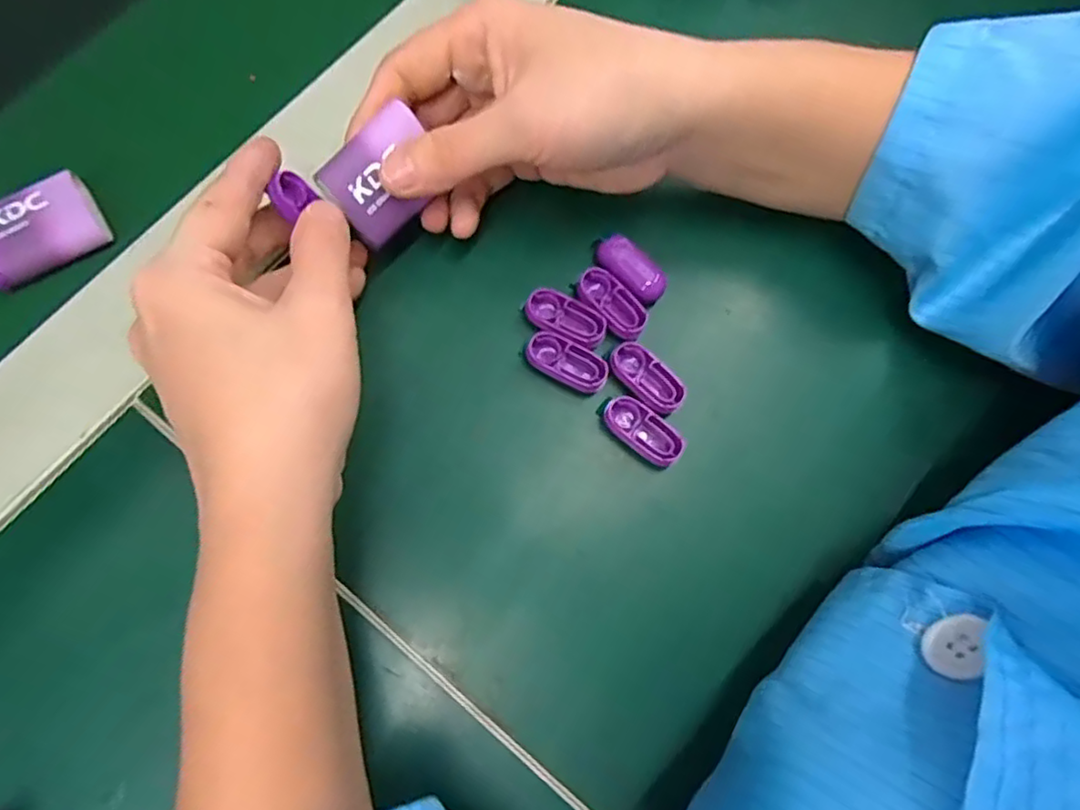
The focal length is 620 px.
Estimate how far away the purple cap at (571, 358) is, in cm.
25.0
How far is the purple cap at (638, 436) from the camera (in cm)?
24.6
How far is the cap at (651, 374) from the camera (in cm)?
25.1
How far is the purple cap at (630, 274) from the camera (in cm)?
25.9
